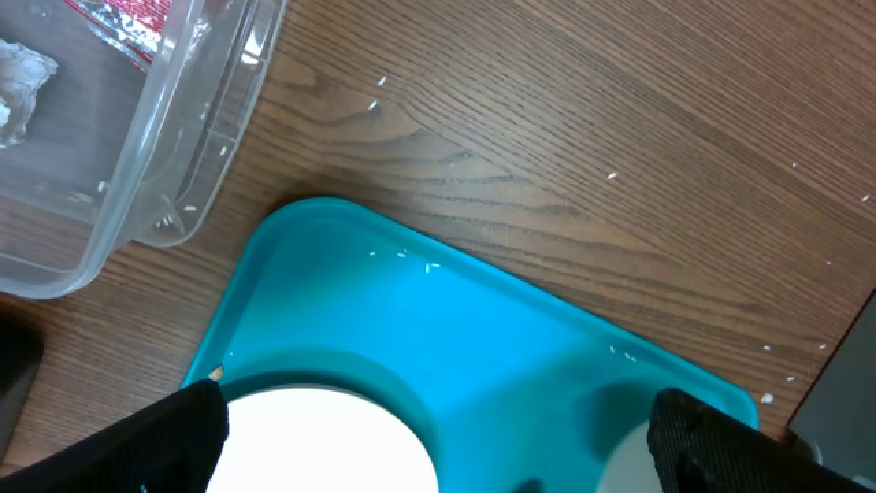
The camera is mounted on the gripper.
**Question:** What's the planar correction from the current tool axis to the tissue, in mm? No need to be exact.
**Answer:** 203 mm to the left and 56 mm up

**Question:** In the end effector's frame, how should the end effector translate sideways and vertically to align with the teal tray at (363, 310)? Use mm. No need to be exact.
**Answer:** 49 mm to the left and 90 mm down

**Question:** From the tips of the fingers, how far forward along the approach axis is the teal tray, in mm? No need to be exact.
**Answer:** 169 mm

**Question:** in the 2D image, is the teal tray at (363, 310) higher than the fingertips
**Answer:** yes

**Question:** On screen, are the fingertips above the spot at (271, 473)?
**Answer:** yes

